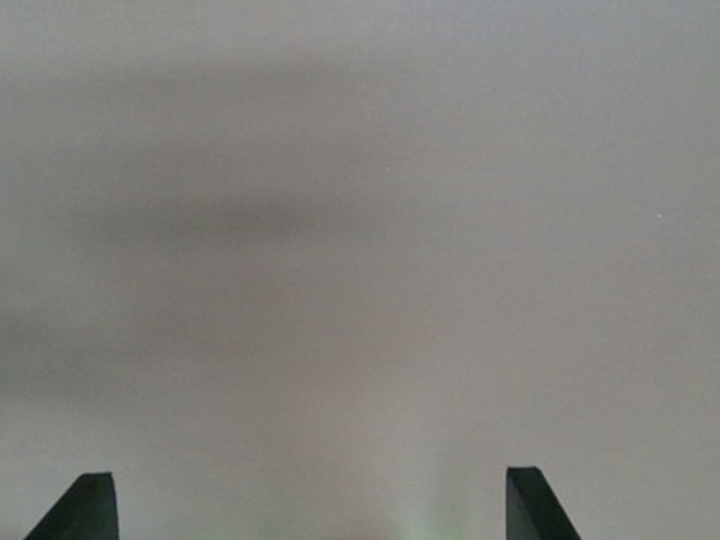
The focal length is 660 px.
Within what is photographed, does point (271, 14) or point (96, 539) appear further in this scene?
point (271, 14)

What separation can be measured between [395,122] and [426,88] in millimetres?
36

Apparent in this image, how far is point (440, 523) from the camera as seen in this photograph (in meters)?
0.70

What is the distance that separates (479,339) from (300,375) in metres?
0.17

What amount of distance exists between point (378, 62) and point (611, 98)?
186mm

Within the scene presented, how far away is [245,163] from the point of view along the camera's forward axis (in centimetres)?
54.9

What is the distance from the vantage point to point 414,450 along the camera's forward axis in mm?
660

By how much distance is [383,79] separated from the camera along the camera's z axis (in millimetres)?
518

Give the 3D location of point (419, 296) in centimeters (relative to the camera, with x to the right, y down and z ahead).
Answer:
(5.3, 2.3, 59.3)

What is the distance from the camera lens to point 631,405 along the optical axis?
2.070 ft

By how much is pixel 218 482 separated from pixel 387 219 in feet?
1.09

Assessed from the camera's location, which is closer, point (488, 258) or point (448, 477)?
point (488, 258)

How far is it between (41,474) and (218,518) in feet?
0.62

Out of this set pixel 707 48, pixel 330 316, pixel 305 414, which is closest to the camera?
pixel 707 48

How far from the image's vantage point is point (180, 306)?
60.5cm

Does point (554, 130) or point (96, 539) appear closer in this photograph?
point (96, 539)

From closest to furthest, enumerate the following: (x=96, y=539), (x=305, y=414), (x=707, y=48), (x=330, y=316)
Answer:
(x=96, y=539), (x=707, y=48), (x=330, y=316), (x=305, y=414)

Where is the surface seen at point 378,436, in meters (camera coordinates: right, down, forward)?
(0.018, 0.163, 0.656)

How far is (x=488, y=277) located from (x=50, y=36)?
16.22 inches

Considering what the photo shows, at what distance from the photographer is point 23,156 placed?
55.2 cm

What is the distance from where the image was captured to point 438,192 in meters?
0.55

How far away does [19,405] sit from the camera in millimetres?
656

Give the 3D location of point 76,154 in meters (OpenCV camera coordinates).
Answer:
(-0.239, -0.097, 0.550)
